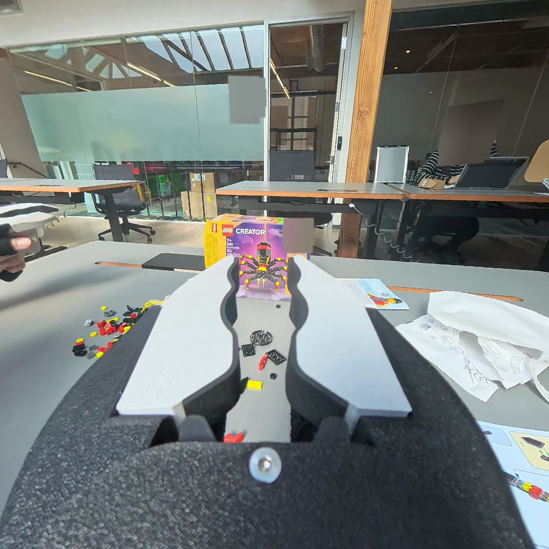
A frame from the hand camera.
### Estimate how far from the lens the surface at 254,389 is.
About 11.7 inches.

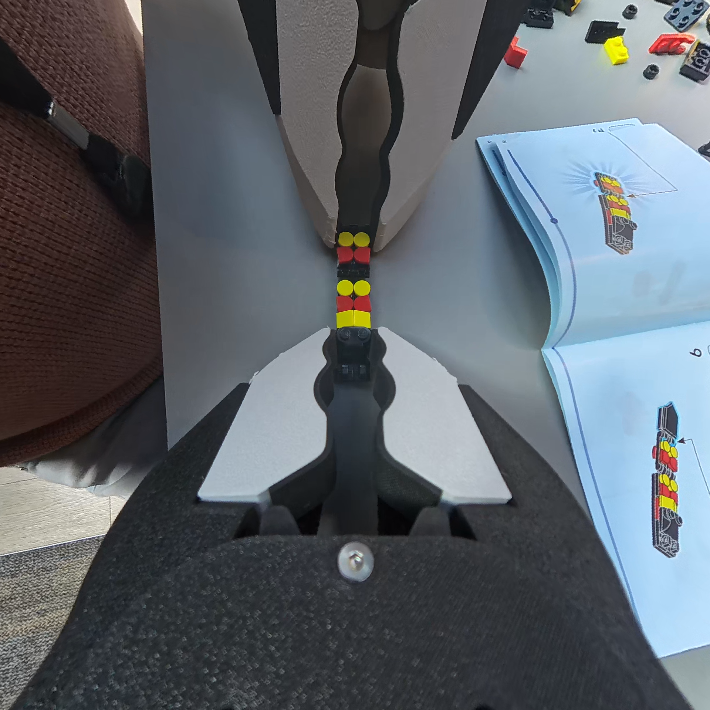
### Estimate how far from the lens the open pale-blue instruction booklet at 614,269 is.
About 5.2 inches.

